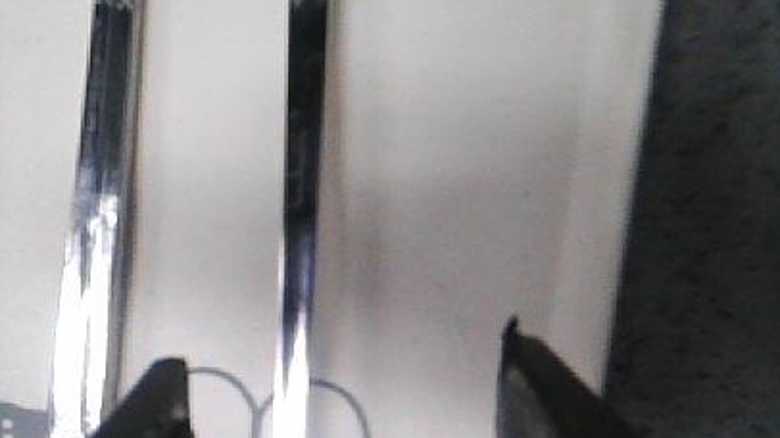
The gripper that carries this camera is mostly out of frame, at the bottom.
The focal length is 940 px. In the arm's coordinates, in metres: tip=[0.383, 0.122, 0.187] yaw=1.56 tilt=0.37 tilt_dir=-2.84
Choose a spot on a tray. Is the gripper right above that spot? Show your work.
Tray: at (490, 10)
Spot straight below the gripper: (393, 322)
Error right in the picture ≈ 0.020 m
Error up in the picture ≈ 0.058 m
Picture right, in the arm's axes = (cos(yaw), sin(yaw)) = (cos(1.56), sin(1.56)) = (0.011, 1.000)
Picture up, in the arm's axes = (-sin(yaw), cos(yaw)) = (-1.000, 0.011)
Move = error right × picture right + error up × picture up = 0.020 × (0.011, 1.000) + 0.058 × (-1.000, 0.011) = (-0.058, 0.021) m
Goal = tip + move = (0.383, 0.122) + (-0.058, 0.021) = (0.325, 0.143) m
Length of the move = √((-0.058)² + 0.021²) = 0.062 m
Lined up (within 0.02 m)? 0.062 ≥ 0.02, so no
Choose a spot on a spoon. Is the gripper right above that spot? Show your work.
Spoon: at (304, 68)
Spot straight below the gripper: (393, 322)
Error right in the picture ≈ -0.015 m
Error up in the picture ≈ 0.049 m
Picture right, in the arm's axes = (cos(yaw), sin(yaw)) = (cos(1.56), sin(1.56)) = (0.011, 1.000)
Picture up, in the arm's axes = (-sin(yaw), cos(yaw)) = (-1.000, 0.011)
Move = error right × picture right + error up × picture up = -0.015 × (0.011, 1.000) + 0.049 × (-1.000, 0.011) = (-0.049, -0.014) m
Goal = tip + move = (0.383, 0.122) + (-0.049, -0.014) = (0.334, 0.108) m
Length of the move = √((-0.049)² + (-0.014)²) = 0.051 m
Lined up (within 0.02 m)? 0.051 ≥ 0.02, so no
